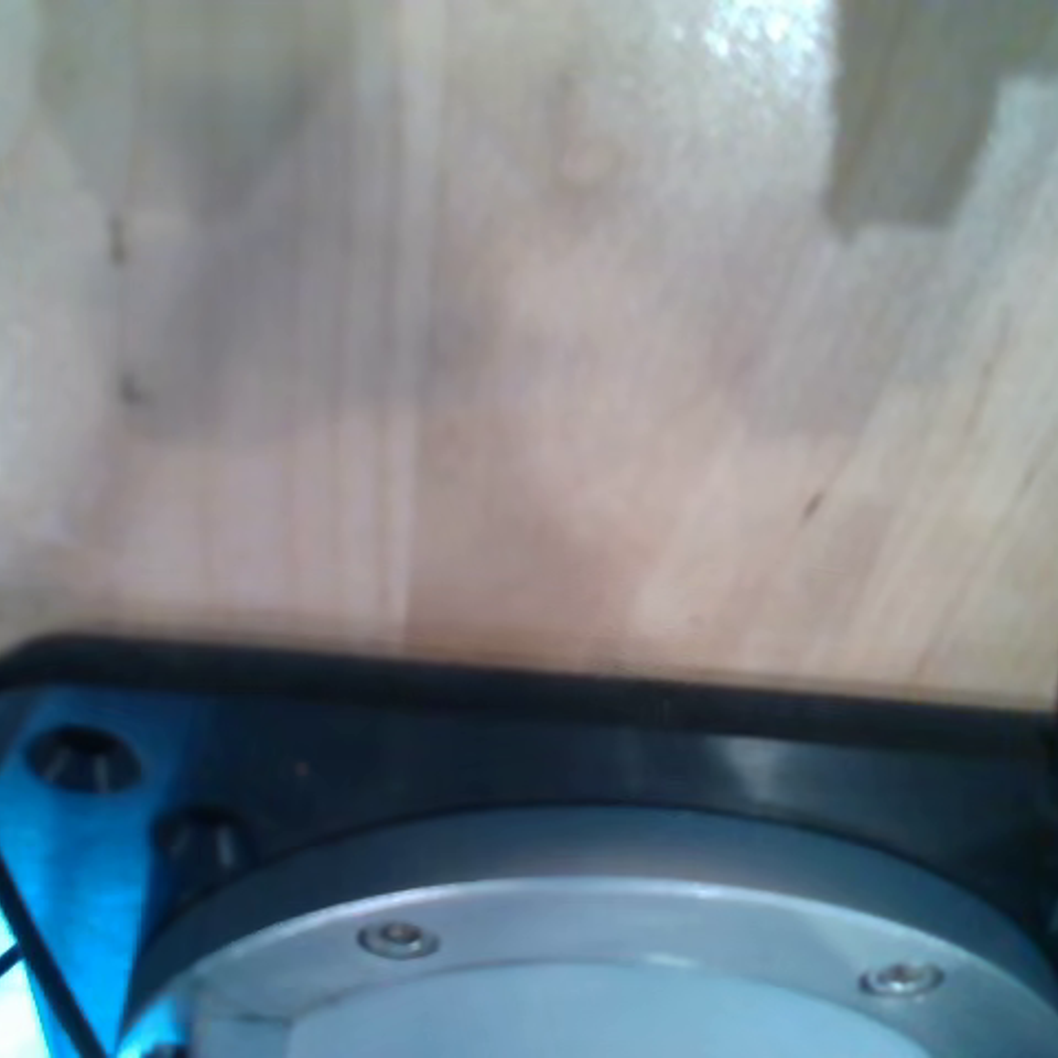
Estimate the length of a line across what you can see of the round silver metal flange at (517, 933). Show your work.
Physical size ≈ 9.3 cm
Opposite edges: (162, 933), (1019, 933)
Size in the image = 1019 − 162 = 857 px
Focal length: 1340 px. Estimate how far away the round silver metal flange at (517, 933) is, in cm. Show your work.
Distance from the camera = focal length × physical size / size in the image = 1340 × 9.3 / 857 = 14.5 cm
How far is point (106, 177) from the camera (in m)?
0.10
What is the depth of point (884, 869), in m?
0.14
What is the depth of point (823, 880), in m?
0.13
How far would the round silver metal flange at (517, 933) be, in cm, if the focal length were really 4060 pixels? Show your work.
Distance from the camera = focal length × physical size / size in the image = 4060 × 9.3 / 857 = 44.1 cm
